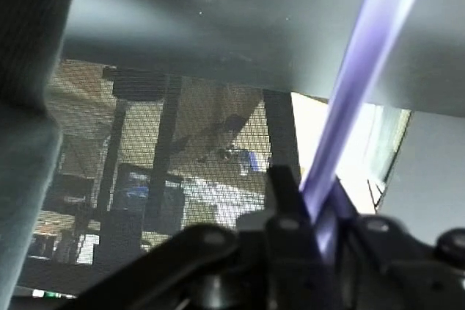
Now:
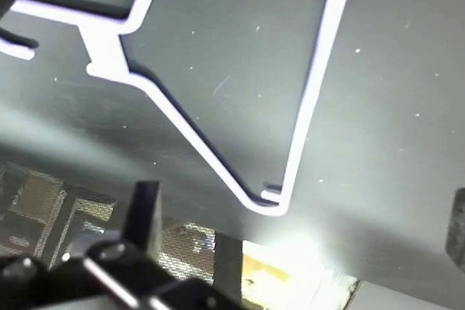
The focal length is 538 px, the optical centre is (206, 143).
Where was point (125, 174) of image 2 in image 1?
[173, 38]
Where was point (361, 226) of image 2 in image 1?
[404, 34]
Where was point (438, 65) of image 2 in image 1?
out of view
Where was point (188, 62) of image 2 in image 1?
out of view
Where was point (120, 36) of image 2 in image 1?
out of view
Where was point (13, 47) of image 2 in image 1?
out of view
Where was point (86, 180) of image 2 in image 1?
[137, 59]
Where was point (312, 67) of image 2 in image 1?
out of view
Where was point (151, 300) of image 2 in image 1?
on the gripper
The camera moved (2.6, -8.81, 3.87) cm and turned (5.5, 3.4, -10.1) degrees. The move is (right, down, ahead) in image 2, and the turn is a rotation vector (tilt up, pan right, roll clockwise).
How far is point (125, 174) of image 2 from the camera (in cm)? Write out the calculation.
In image 1: (173, 38)
Lens distortion: small
Without the rotation = (173, 38) rotated by (-5.5, -3.4, 10.1) degrees = (156, 83)
Shift in y = 83 − 174 = -91 px
Pixels from centre = 83 − 143 = -60 px
Depth = (focal length × move down − pixels from centre × move ahead) / shift = (538 × (-8.81) − (-60) × 3.87) / (-91) = (-4739.78 − (-232.2)) / (-91) = -4507.58 / (-91) = 49.5 cm
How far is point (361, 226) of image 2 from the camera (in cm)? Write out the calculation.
In image 1: (404, 34)
Lens distortion: small
Without the rotation = (404, 34) rotated by (-5.5, -3.4, 10.1) degrees = (378, 121)
Shift in y = 121 − 226 = -105 px
Pixels from centre = 121 − 143 = -22 px
Depth = (focal length × move down − pixels from centre × move ahead) / shift = (538 × (-8.81) − (-22) × 3.87) / (-105) = (-4739.78 − (-85.14)) / (-105) = -4654.64 / (-105) = 44.3 cm
